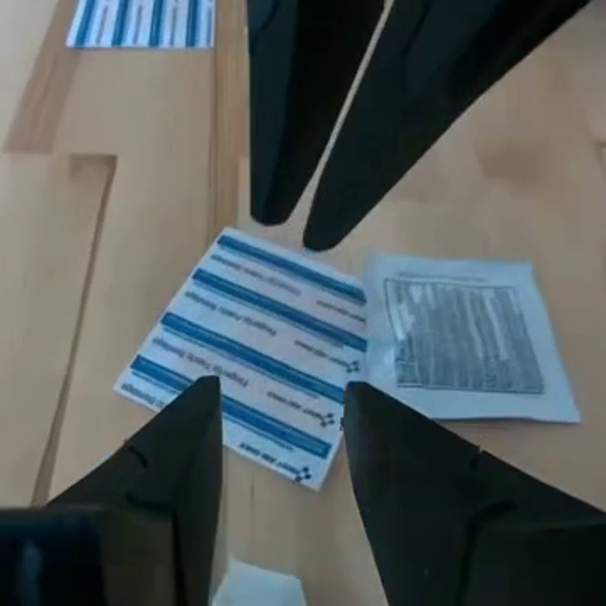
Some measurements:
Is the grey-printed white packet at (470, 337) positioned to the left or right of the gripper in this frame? Right.
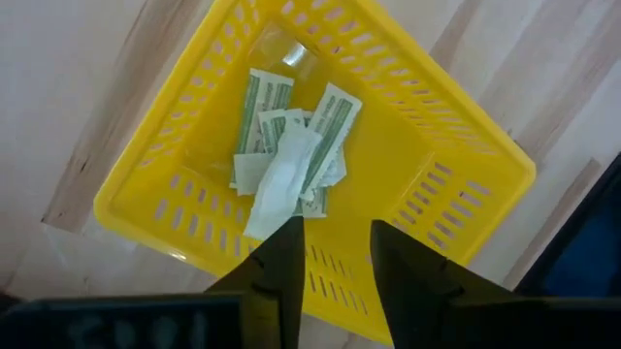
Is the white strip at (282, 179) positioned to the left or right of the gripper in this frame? Left.
